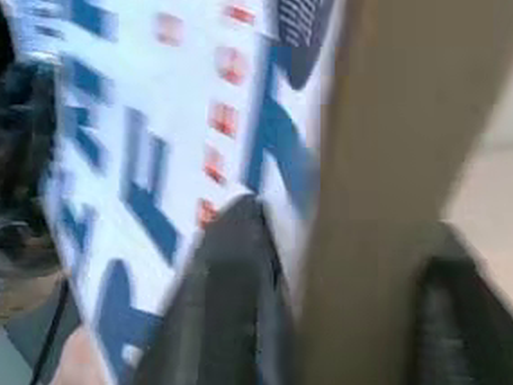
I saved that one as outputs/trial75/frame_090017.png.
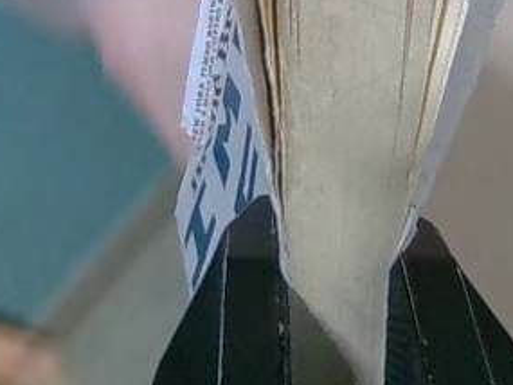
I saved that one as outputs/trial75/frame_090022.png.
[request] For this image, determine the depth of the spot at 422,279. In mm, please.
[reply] 78 millimetres.
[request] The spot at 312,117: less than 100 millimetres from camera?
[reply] Yes.
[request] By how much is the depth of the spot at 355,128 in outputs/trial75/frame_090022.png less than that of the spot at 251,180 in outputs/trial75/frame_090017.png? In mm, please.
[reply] 44 millimetres.
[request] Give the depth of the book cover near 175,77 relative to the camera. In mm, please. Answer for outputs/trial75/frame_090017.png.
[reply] 149 millimetres.
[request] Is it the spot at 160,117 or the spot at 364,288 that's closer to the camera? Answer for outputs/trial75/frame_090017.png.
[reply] The spot at 364,288.
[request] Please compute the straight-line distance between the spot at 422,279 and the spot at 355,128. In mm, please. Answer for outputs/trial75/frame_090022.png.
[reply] 17 millimetres.
